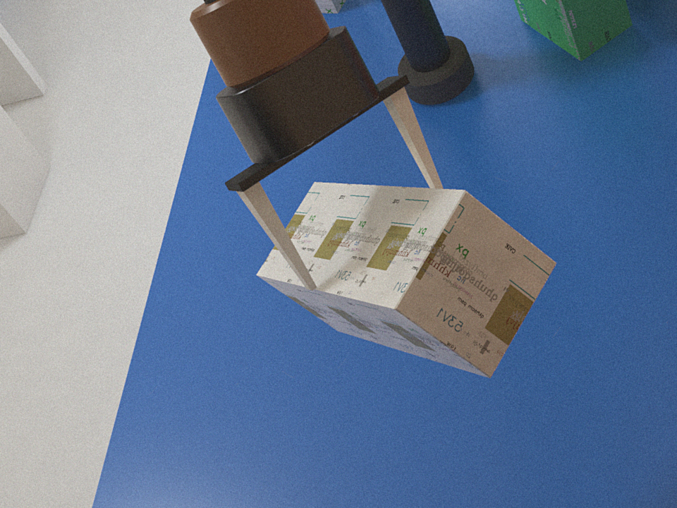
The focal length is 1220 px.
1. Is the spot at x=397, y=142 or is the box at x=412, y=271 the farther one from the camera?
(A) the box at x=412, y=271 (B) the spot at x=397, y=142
B
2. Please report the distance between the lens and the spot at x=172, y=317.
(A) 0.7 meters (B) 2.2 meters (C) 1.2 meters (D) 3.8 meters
C
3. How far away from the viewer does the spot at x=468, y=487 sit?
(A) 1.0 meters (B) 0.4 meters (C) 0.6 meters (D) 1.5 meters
A
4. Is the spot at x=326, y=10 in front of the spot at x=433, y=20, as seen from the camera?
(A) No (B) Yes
A
